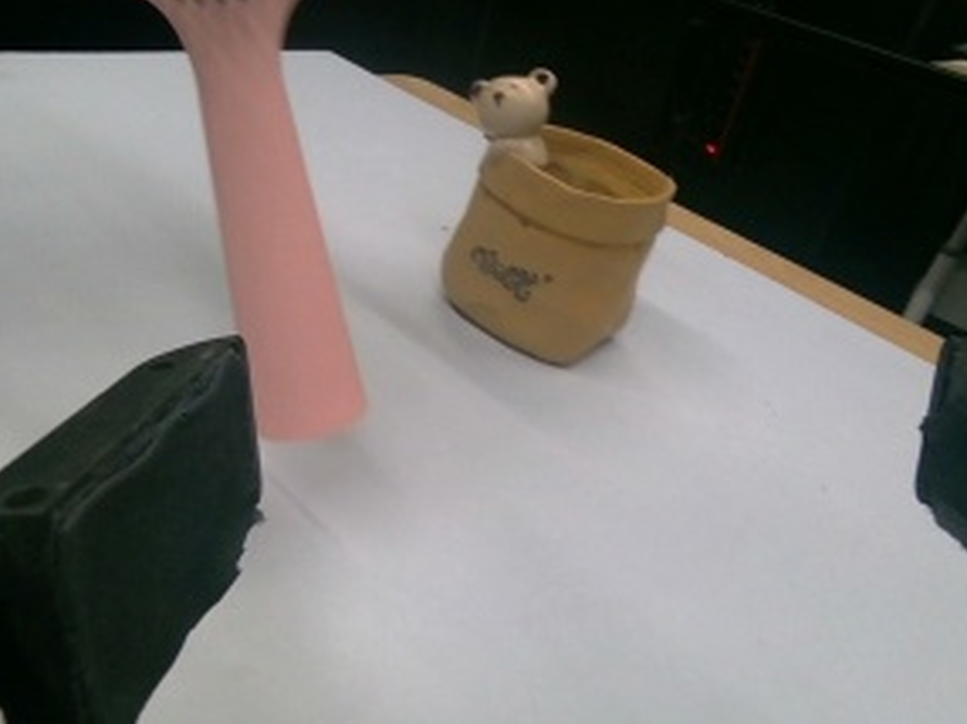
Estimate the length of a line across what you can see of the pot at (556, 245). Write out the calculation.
True size ≈ 9.9 cm
Opposite edges: (497, 340), (578, 132)
Size in the image = √((578 - 497)² + (340 - 132)²) = 223 px
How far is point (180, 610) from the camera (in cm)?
7.1
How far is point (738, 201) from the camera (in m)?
1.859
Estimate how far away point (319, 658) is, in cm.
17.6
